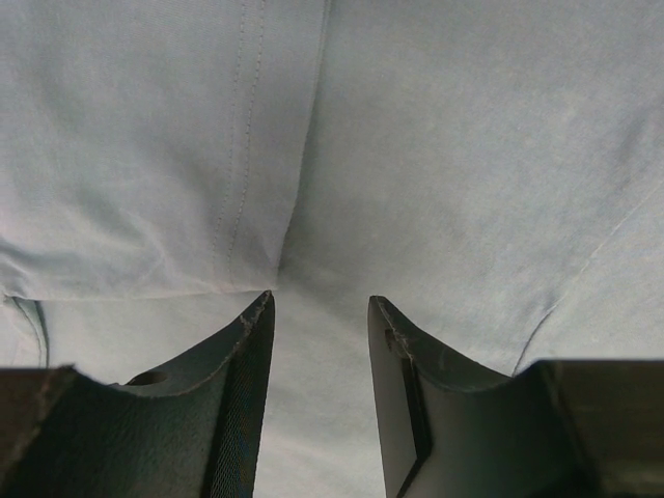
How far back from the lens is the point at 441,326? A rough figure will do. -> 16 centimetres
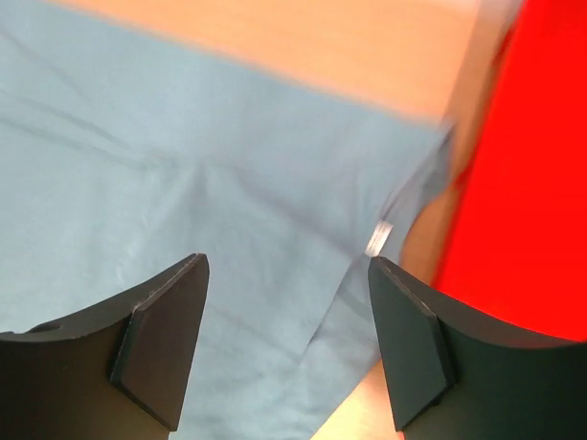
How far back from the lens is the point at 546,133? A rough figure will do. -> 36 centimetres
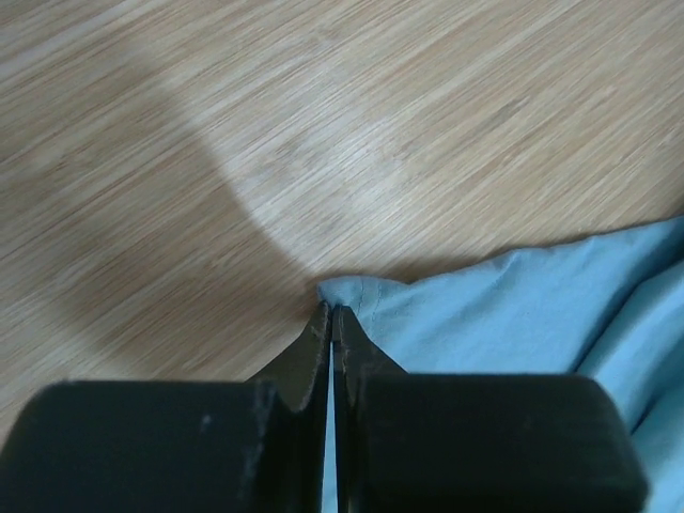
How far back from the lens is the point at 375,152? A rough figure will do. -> 14 centimetres
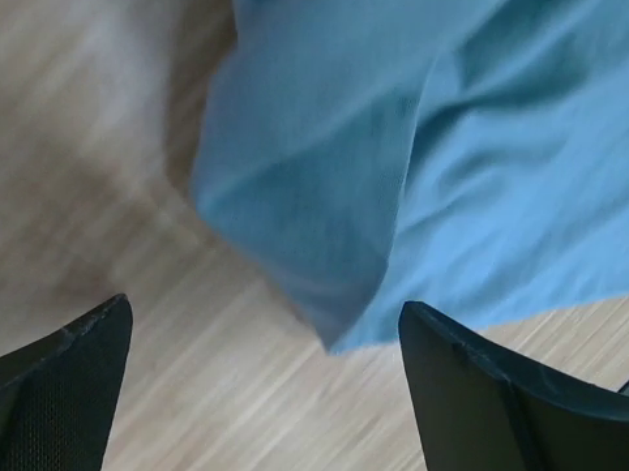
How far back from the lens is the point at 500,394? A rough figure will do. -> 9 centimetres
